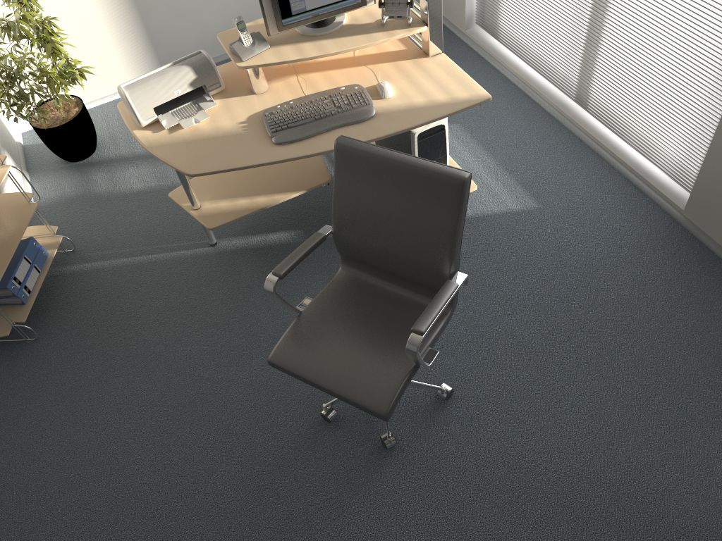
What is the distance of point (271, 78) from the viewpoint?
2.95 metres

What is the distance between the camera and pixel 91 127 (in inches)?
151

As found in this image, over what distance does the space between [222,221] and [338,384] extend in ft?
4.15

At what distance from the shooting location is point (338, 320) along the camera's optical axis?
227cm

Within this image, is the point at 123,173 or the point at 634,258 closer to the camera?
the point at 634,258

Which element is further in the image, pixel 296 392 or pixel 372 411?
pixel 296 392

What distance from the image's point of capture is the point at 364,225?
2201 millimetres

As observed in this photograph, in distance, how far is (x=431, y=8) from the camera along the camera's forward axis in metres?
2.73

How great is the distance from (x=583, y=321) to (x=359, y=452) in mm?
1141

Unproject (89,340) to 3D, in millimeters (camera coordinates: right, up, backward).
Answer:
(-1313, -339, -3021)

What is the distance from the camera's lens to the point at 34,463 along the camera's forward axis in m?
2.64

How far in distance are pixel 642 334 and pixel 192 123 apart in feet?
7.10

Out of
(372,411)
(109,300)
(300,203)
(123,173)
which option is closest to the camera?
(372,411)

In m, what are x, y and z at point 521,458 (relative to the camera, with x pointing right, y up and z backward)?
(0.62, -0.73, -2.41)

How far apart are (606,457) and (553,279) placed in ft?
2.85

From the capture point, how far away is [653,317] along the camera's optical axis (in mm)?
2736

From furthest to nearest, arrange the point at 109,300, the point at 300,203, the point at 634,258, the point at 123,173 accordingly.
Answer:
the point at 123,173 > the point at 300,203 > the point at 109,300 > the point at 634,258

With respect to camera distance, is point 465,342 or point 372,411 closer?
point 372,411

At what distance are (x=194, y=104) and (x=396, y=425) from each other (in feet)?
5.59

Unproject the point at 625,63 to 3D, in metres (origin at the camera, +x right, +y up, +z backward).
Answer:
(1.30, 1.02, -3.07)

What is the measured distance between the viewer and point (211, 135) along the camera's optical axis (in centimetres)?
272

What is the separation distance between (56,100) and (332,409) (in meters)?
2.38

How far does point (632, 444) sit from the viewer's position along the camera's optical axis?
7.87ft
